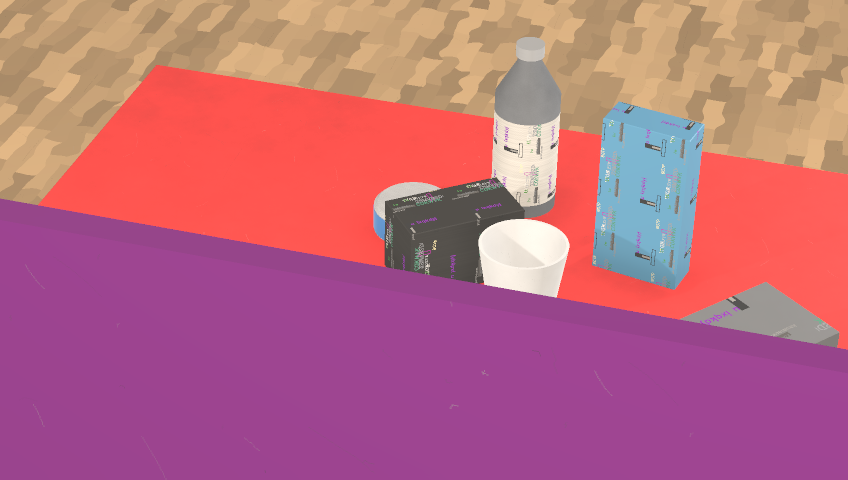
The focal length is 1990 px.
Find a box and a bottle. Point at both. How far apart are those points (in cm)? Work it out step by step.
Box: pixel (647, 194), depth ~ 198.5 cm
Bottle: pixel (527, 130), depth ~ 207.6 cm
Gap across the image ~ 13.4 cm
Depth gap = 207.6 - 198.5 = 9.1 cm
Distance = sqrt(gap across the image**2 + depth gap**2) = sqrt(13.4**2 + 9.1**2) = 16.2 cm
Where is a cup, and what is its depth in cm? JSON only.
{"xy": [523, 256], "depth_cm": 198.9}
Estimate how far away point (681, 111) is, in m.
4.066
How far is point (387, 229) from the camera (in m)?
2.025
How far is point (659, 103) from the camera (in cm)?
409.2
